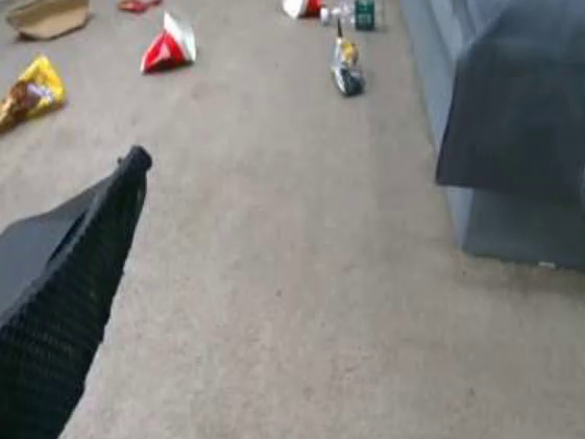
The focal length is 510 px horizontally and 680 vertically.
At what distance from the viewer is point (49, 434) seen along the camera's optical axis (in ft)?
0.286

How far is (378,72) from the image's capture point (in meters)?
1.134

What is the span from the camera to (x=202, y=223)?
0.726 meters

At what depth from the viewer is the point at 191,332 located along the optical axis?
1.918 feet

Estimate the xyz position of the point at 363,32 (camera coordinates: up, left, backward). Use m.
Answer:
(0.368, -0.186, -1.306)

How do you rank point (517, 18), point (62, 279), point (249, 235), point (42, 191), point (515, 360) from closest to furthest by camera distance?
point (62, 279) < point (517, 18) < point (515, 360) < point (249, 235) < point (42, 191)

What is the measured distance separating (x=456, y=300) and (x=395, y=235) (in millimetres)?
123

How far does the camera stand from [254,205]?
757 millimetres

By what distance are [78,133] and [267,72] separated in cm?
40.2

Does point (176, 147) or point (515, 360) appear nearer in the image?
point (515, 360)

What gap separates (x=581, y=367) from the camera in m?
0.552

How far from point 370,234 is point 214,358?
0.270 metres

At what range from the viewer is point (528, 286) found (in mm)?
643

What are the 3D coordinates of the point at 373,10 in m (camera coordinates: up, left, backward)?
(0.413, -0.215, -1.307)

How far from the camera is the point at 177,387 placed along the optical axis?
532mm

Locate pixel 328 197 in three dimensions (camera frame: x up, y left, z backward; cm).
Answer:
(2.6, -5.7, -78.0)

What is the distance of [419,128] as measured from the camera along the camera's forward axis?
94.3 cm

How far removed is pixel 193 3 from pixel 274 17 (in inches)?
9.31

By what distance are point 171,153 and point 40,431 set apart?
2.612ft

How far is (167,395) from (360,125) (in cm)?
56.2

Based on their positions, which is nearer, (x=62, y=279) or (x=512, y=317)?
(x=62, y=279)

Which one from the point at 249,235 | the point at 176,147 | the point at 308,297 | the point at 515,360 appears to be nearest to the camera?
the point at 515,360

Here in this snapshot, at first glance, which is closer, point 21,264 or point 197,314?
point 21,264
